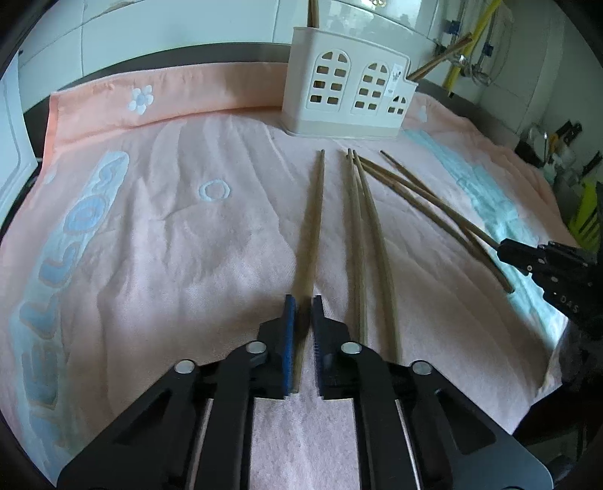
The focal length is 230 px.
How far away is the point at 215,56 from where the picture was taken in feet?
0.790

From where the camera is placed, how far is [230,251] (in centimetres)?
14.5

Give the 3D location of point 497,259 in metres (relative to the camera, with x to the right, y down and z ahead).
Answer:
(0.204, 0.017, 0.180)

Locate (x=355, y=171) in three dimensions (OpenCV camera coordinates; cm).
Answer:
(5.5, -7.6, 23.2)

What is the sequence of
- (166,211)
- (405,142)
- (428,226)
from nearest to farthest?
1. (166,211)
2. (428,226)
3. (405,142)

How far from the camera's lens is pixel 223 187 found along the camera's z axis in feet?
0.601

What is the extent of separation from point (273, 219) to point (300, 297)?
64 mm

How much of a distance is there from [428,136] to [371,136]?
0.690 ft

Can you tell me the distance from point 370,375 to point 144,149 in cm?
30.0

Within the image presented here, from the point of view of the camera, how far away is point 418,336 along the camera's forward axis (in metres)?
0.126

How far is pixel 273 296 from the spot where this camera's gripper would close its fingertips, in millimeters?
18

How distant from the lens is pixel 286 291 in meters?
0.134

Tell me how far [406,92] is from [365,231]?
25.1 cm

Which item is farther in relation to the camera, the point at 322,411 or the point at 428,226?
the point at 428,226

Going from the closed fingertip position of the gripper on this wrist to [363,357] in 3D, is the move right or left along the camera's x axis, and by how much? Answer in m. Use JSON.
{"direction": "right", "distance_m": 0.020}

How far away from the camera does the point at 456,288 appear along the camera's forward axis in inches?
6.13

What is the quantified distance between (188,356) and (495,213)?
378 millimetres

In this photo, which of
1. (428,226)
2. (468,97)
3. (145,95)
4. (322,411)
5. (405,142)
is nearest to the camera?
(322,411)

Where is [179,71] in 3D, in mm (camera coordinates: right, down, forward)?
(-177, -247, 227)

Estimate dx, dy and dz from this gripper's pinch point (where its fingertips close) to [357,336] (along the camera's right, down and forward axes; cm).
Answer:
(3.1, 1.8, -0.8)

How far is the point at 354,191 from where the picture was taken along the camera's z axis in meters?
0.205

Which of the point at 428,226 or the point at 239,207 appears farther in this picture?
the point at 428,226

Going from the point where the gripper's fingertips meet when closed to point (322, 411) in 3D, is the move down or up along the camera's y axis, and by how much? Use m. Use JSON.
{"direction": "down", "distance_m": 0.048}

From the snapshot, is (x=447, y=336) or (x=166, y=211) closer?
(x=447, y=336)

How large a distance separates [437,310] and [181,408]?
0.160m

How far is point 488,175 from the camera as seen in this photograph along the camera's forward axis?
354 millimetres

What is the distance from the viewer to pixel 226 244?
148mm
